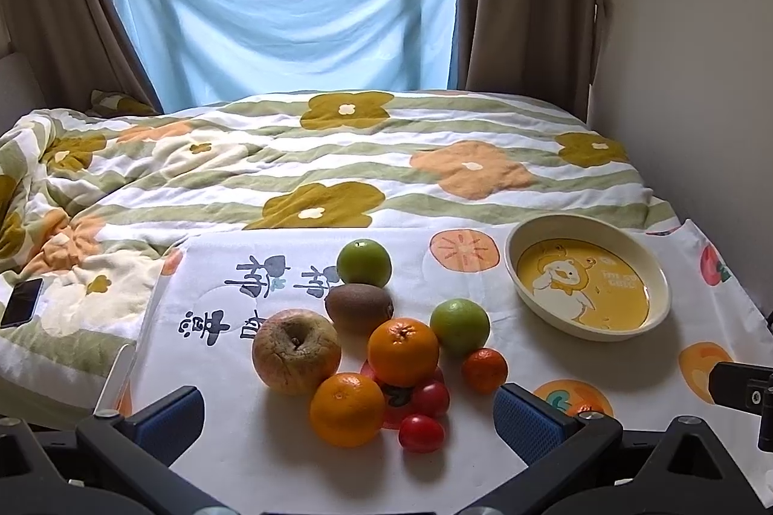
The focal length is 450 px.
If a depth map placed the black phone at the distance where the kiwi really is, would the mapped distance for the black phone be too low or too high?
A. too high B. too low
B
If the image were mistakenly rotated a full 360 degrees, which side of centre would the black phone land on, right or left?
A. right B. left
B
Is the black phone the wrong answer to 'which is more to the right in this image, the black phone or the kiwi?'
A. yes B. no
A
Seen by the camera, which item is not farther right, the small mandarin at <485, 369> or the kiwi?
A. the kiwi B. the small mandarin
A
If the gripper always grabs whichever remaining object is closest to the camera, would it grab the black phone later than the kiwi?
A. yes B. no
A
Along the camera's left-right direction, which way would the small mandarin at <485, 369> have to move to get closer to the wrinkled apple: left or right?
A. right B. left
B
